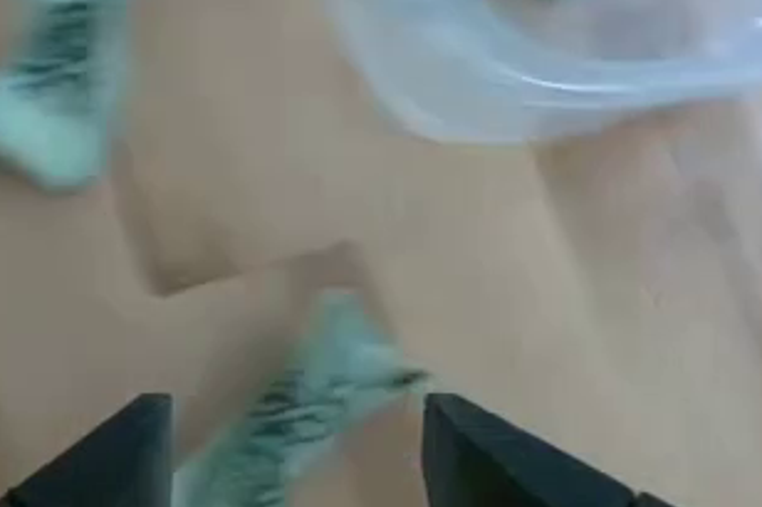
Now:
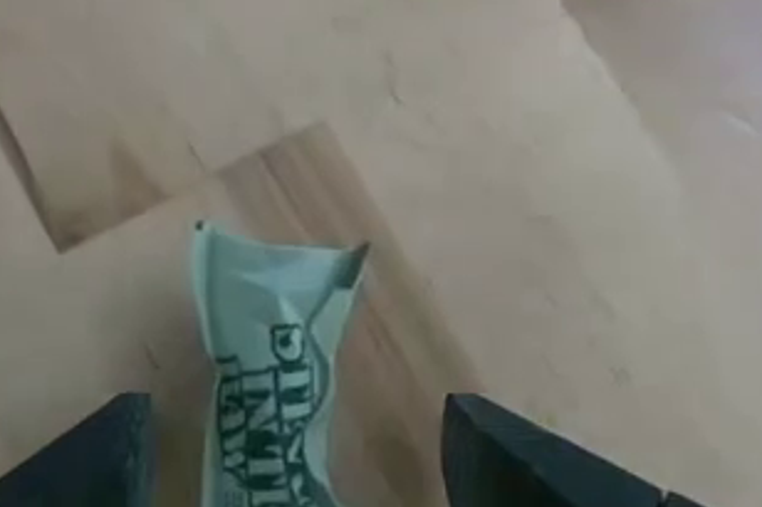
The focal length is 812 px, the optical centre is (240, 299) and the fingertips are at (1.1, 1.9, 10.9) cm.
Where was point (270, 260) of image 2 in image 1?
[317, 336]
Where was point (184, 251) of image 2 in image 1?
[246, 315]
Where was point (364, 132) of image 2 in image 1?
[393, 254]
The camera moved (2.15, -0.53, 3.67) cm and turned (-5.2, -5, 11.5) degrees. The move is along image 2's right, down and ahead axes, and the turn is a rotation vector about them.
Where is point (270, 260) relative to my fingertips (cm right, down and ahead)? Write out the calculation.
In image 1: (317, 336)
Lens distortion: small
Without the rotation = (317, 336) rotated by (5.2, 5, -11.5) degrees = (387, 239)
Shift in x = 387 - 270 = 117 px
Pixels from centre = 387 - 240 = 147 px
Depth = (focal length · move right - pixels from centre · move ahead) / shift = (812 · 2.15 - 147 · 3.67) / 117 = (1745.8 - 539.49) / 117 = 1206.31 / 117 = 10.3 cm
Right of the camera = (x - centre x) · depth / focal length = (270 - 240) · 10.3 / 812 = 0.4 cm
Down from the camera = (y - centre y) · depth / focal length = (260 - 299) · 10.3 / 812 = -0.5 cm
Offset = (right, down, depth) - fingertips = (0.4, -0.5, 10.3) - (1.1, 1.9, 10.9) = (-0.7, -2.4, -0.6) cm
Between the fingers? no
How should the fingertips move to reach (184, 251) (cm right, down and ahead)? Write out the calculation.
In image 1: (246, 315)
Lens distortion: small
Without the rotation = (246, 315) rotated by (5.2, 5, -11.5) degrees = (312, 233)
Shift in x = 312 - 184 = 128 px
Pixels from centre = 312 - 240 = 72 px
Depth = (focal length · move right - pixels from centre · move ahead) / shift = (812 · 2.15 - 72 · 3.67) / 128 = (1745.8 - 264.24) / 128 = 1481.56 / 128 = 11.6 cm
Right of the camera = (x - centre x) · depth / focal length = (184 - 240) · 11.6 / 812 = -0.8 cm
Down from the camera = (y - centre y) · depth / focal length = (251 - 299) · 11.6 / 812 = -0.7 cm
Offset = (right, down, depth) - fingertips = (-0.8, -0.7, 11.6) - (1.1, 1.9, 10.9) = (-1.9, -2.6, 0.7) cm
Between the fingers? no
